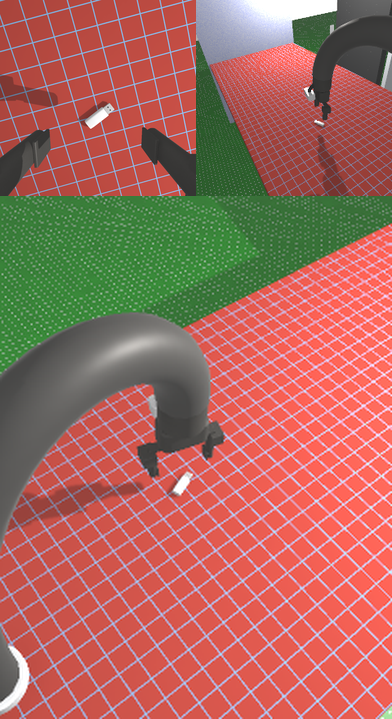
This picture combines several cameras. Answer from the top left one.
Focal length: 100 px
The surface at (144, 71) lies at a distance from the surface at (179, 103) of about 7.3 cm.
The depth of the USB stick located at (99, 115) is 15.0 cm.
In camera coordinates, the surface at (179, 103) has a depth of 16.1 cm.
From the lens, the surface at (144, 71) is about 15.6 cm away.
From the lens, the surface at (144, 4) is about 14.8 cm away.
